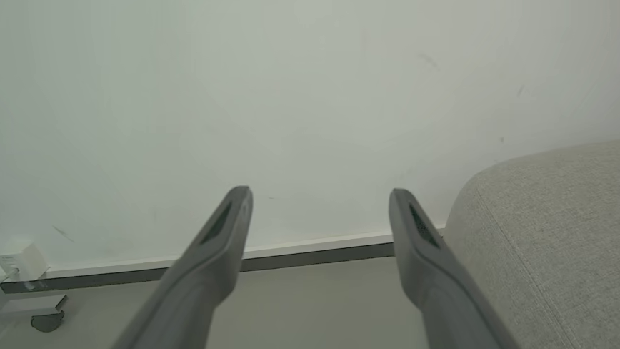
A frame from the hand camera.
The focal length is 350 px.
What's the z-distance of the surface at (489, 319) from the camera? About 6.7 cm.
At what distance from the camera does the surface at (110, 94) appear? About 69.1 cm.
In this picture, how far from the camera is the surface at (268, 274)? About 84.6 cm.
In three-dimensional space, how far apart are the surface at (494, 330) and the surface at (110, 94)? About 77.8 cm.
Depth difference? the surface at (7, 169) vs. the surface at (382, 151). About 11.1 cm.
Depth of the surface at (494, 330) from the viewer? About 6.5 cm.
